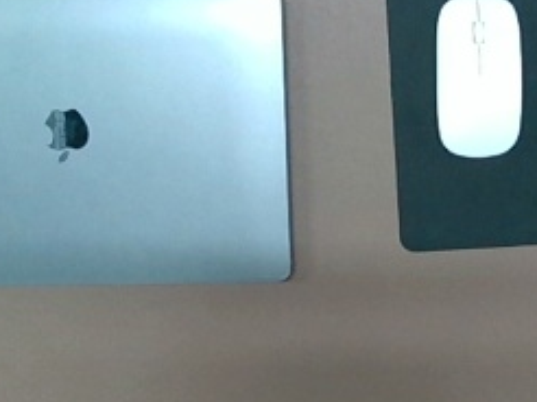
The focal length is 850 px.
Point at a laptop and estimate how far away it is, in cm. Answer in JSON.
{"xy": [57, 134], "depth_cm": 59.2}
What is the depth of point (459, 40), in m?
0.593
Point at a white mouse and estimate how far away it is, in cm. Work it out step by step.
Pixel: (474, 33)
Edges: (437, 76), (520, 76)
Size in pixels = 520 - 437 = 83 px
True size ≈ 5.8 cm
Depth = focal length × true size / size in pixels = 850 × 5.8 / 83 = 59.4 cm
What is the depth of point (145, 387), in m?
0.621
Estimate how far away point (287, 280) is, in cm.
61.1
